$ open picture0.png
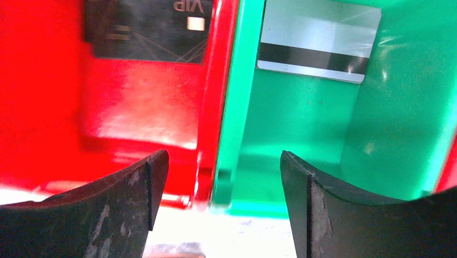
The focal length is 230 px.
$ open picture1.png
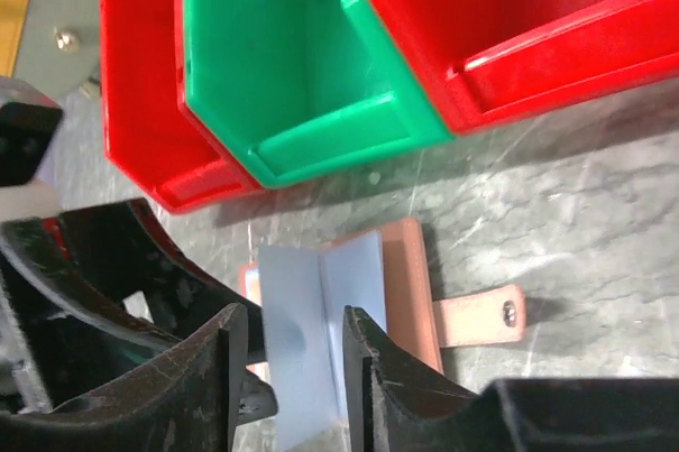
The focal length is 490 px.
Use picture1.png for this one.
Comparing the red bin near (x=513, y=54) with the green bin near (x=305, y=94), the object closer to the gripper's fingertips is the red bin.
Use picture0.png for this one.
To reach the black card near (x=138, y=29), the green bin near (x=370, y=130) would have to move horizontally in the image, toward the left.
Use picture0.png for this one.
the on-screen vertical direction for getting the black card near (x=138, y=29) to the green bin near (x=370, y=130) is down
